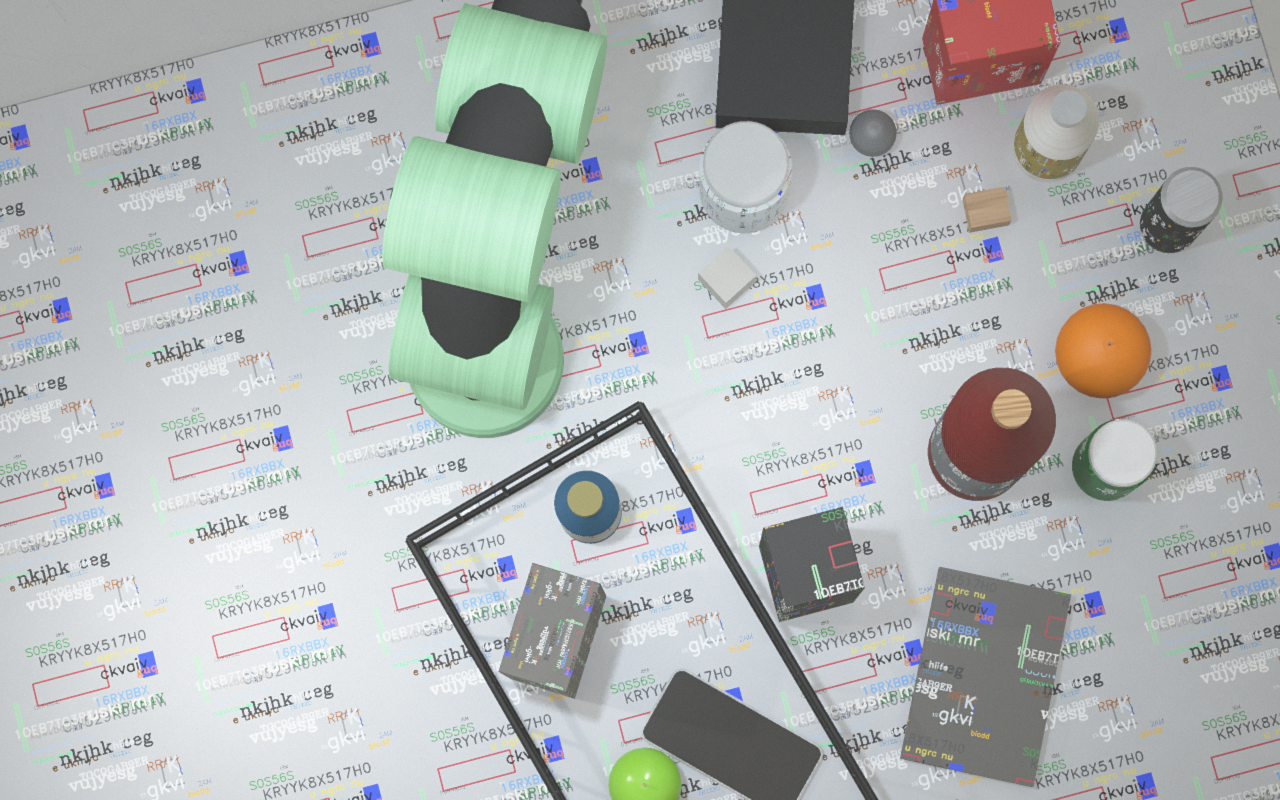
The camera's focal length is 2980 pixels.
distance from camera to the box at (810, 564) in m? Roughly is fine.

Around 2.5 m.

Find the distance between the cube at (727, 277) and the camera. Give it in m. Roughly is fine.

Around 2.7 m.

Could you estimate how far the surface at (333, 386) is from the camera in m? Roughly is fine.

Around 2.7 m.

Tell me how far into the scene the jar at (1114, 459) sits, measured from the camera. Give it in m. Roughly is fine.

Around 2.6 m.

distance camera the surface at (1096, 487)
Give it in m. Roughly is fine.

Around 2.6 m.

How far back from the lens is the surface at (1255, 177) in m? Roughly is fine.

Around 2.7 m.

Which is closest to the camera between the surface at (434, 137) and the surface at (493, 167)?

The surface at (493, 167).

How far apart are the box at (810, 564) and the jar at (1114, 459) in real space, point to point in m? Roughly is fine.

Around 0.3 m.

